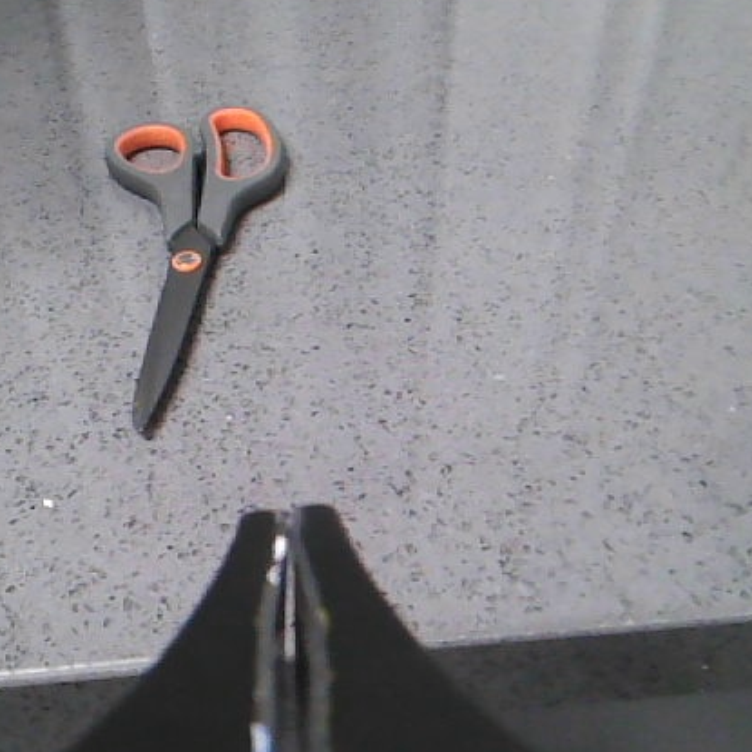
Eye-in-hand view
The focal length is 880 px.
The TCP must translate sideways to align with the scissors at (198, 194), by 34 mm left.
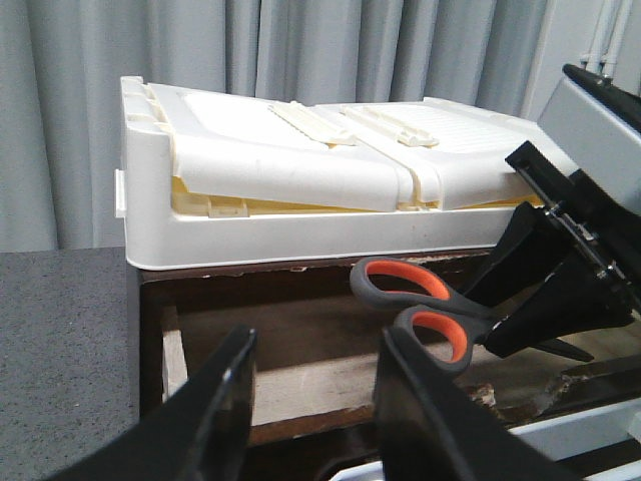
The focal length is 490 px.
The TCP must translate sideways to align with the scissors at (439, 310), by 66 mm right.
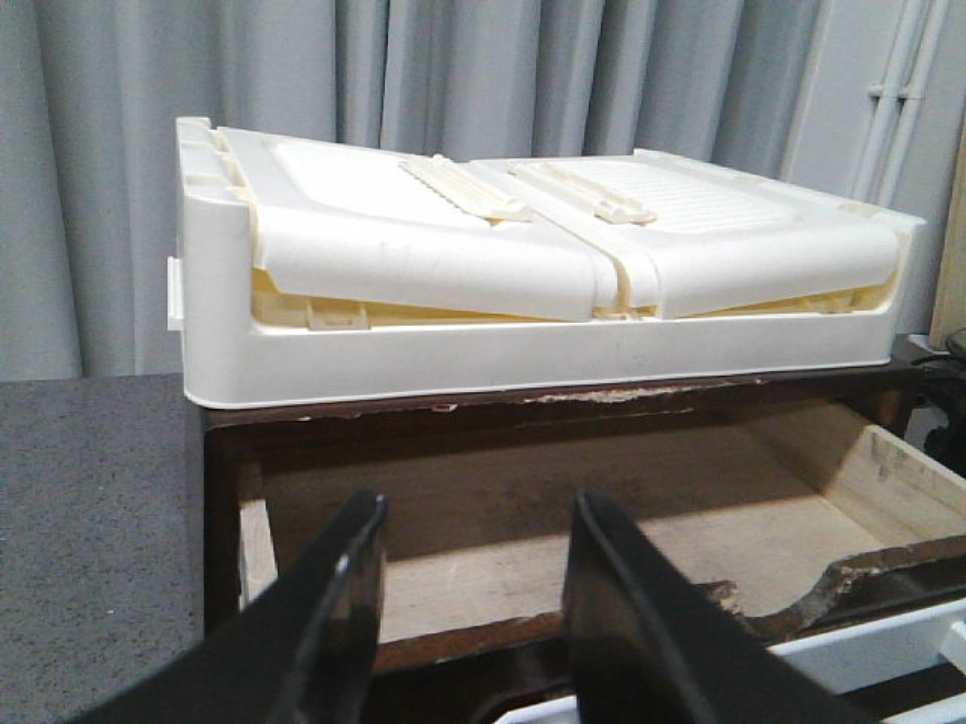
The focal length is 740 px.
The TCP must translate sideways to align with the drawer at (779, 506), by 161 mm right.
